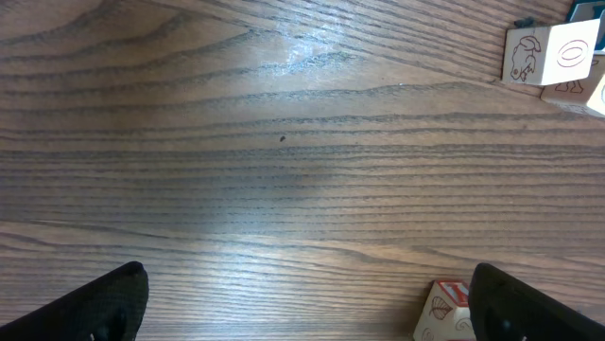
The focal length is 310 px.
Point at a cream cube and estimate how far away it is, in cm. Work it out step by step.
Position in the image: (549, 51)
Edge pixels: (548, 27), (555, 82)
Size in the image = √((555 − 548)² + (82 − 27)²) = 55 px
Actual size ≈ 3.0 cm
Depth = focal length × actual size ÷ size in the image = 310 × 3.0 ÷ 55 = 16.9 cm
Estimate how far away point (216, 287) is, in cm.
20.5
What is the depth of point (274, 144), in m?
0.18
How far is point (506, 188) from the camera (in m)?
0.23
